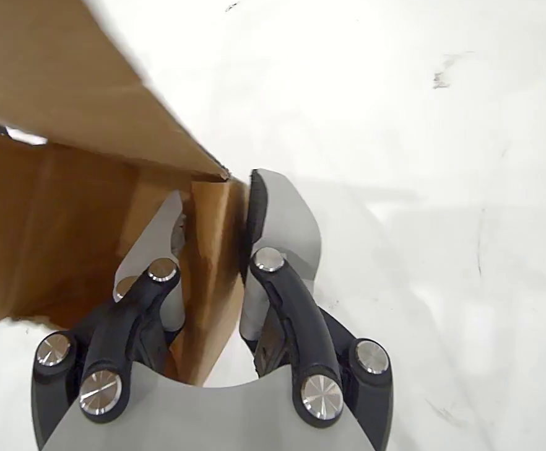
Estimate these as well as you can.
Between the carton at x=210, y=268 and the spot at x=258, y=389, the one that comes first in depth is the spot at x=258, y=389.
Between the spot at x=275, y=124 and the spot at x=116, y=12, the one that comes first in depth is the spot at x=275, y=124.
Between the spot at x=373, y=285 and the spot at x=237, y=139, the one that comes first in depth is the spot at x=373, y=285.
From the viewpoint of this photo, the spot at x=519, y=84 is 14.8 cm away.
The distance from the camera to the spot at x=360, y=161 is 17.3 cm.
